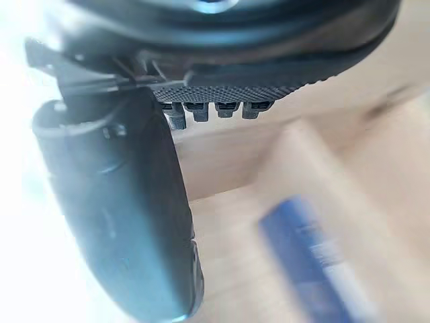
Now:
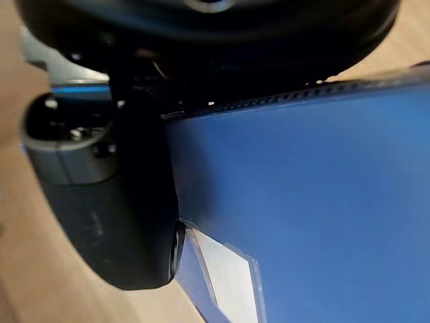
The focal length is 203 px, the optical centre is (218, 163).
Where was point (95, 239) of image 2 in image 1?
on the gripper
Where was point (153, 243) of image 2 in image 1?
on the gripper
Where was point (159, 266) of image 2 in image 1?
on the gripper
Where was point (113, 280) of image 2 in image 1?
on the gripper
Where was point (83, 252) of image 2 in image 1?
on the gripper
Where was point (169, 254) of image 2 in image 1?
on the gripper
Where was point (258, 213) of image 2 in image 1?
out of view
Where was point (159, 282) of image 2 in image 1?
on the gripper
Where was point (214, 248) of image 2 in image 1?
out of view
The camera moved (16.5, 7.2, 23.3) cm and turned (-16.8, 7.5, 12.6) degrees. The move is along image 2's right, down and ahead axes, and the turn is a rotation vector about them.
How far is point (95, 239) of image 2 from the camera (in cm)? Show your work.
In image 1: it moves with the camera, so can't triangulate
Estimated depth ≈ 6.1 cm
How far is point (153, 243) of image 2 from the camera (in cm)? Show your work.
In image 1: it moves with the camera, so can't triangulate
Estimated depth ≈ 7.0 cm
